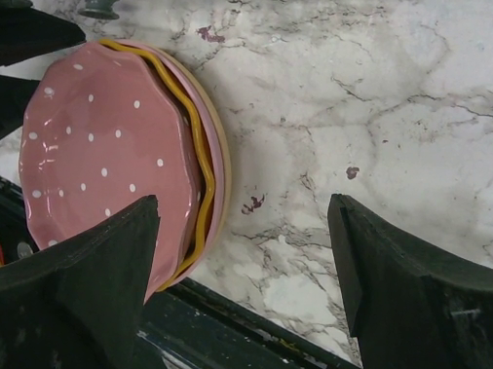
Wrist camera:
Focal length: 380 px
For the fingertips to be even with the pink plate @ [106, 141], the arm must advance 0.116 meters.
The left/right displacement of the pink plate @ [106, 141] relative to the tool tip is 0.111 meters left.
